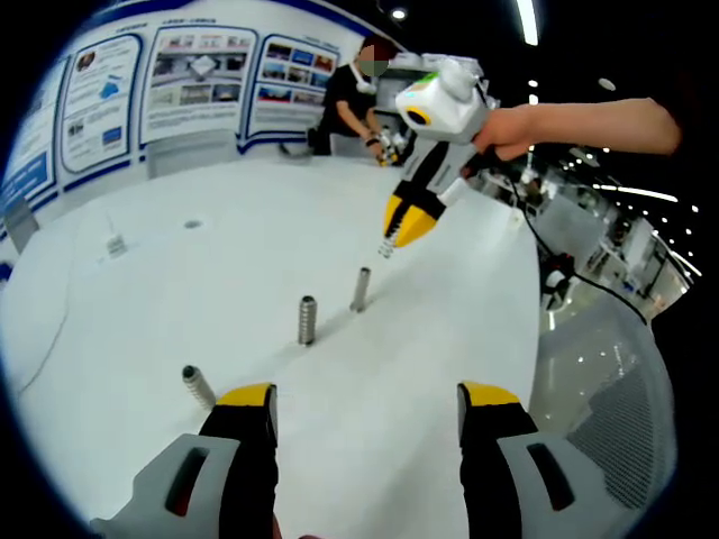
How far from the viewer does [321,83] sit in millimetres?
1912

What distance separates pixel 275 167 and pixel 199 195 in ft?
1.335

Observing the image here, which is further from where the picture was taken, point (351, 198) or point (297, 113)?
point (297, 113)

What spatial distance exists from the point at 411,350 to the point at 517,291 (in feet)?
0.999

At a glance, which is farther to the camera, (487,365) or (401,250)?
(401,250)

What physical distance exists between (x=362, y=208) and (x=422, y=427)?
512 mm

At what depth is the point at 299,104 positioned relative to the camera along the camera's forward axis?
1.911 meters

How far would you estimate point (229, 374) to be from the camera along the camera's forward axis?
177 millimetres

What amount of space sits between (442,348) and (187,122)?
2.190 metres

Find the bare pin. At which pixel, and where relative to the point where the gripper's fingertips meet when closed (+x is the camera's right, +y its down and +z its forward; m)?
(360, 288), offset (-0.007, -0.044, 0.146)

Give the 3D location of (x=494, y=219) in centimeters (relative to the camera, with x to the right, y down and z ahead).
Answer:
(54.5, -22.9, 86.6)

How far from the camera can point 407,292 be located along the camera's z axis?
333mm

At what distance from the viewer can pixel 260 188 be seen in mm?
590

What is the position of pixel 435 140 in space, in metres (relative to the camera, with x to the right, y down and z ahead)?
(0.077, -0.145, 0.221)

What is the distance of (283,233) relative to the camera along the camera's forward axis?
15.87 inches

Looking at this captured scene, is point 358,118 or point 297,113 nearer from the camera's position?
point 358,118

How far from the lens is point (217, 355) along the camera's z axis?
18.8 centimetres

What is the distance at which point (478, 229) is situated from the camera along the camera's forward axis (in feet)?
2.189
